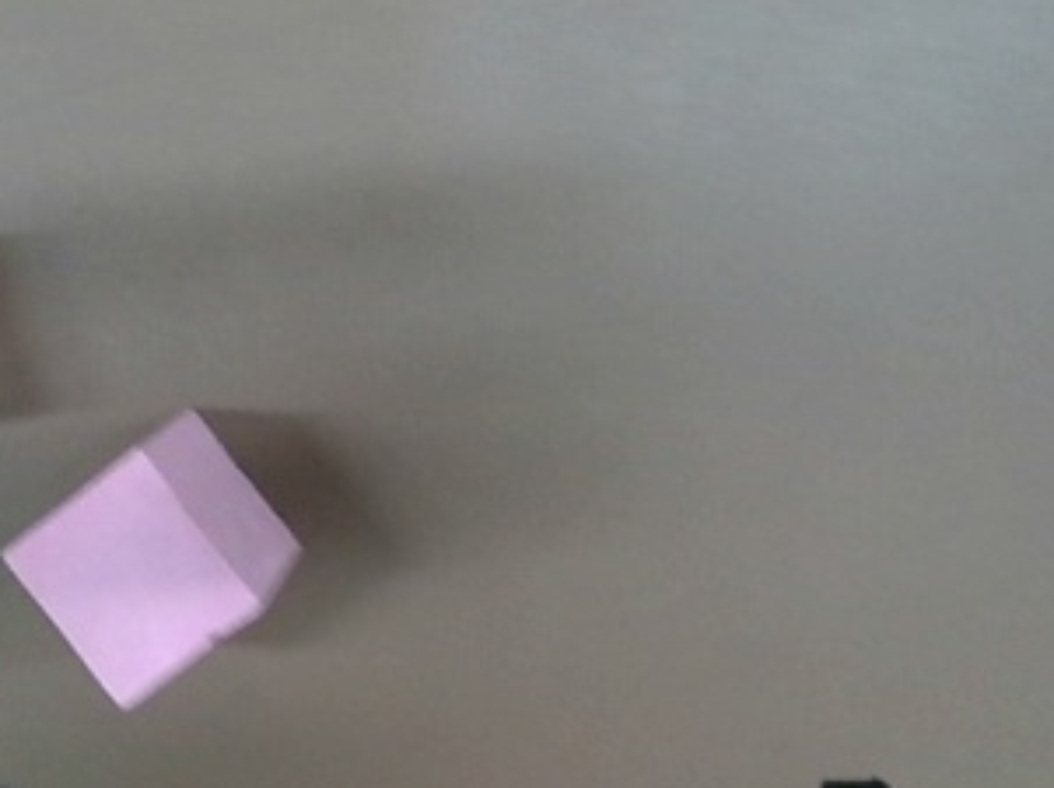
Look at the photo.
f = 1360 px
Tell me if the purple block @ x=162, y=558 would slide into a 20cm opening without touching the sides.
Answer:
yes
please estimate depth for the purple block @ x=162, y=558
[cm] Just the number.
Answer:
42.5
